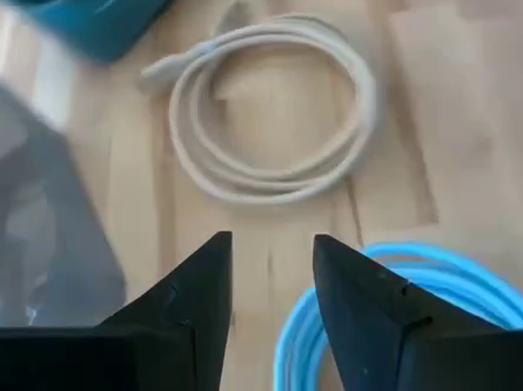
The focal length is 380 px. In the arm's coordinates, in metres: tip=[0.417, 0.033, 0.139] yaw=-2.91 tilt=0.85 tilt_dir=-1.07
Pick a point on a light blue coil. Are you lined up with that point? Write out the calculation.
Light blue coil: pixel (460, 289)
Going straight down, the gripper lands at: (321, 311)
Gap right in the image ≈ 0.071 m
Gap up in the image ≈ 0.006 m
Image right, in the arm's axes = (cos(yaw), sin(yaw)) = (cos(-2.91), sin(-2.91)) = (-0.973, -0.230)
Image up, in the arm's axes = (-sin(yaw), cos(yaw)) = (0.230, -0.973)
Move = gap right · image right + gap up · image up = 0.071 · (-0.973, -0.230) + 0.006 · (0.230, -0.973) = (-0.068, -0.022) m
Goal = tip + move = (0.417, 0.033) + (-0.068, -0.022) = (0.349, 0.011) m
Distance to move = √((-0.068)² + (-0.022)²) = 0.071 m
Lined up (within 0.02 m)? 0.071 ≥ 0.02, so no
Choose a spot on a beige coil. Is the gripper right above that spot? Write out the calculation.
Beige coil: pixel (269, 108)
Going straight down, the gripper lands at: (321, 311)
Gap right in the image ≈ -0.023 m
Gap up in the image ≈ 0.142 m
Image right, in the arm's axes = (cos(yaw), sin(yaw)) = (cos(-2.91), sin(-2.91)) = (-0.973, -0.230)
Image up, in the arm's axes = (-sin(yaw), cos(yaw)) = (0.230, -0.973)
Move = gap right · image right + gap up · image up = -0.023 · (-0.973, -0.230) + 0.142 · (0.230, -0.973) = (0.055, -0.133) m
Goal = tip + move = (0.417, 0.033) + (0.055, -0.133) = (0.472, -0.100) m
Distance to move = √(0.055² + (-0.133)²) = 0.144 m
Lined up (within 0.02 m)? 0.144 ≥ 0.02, so no
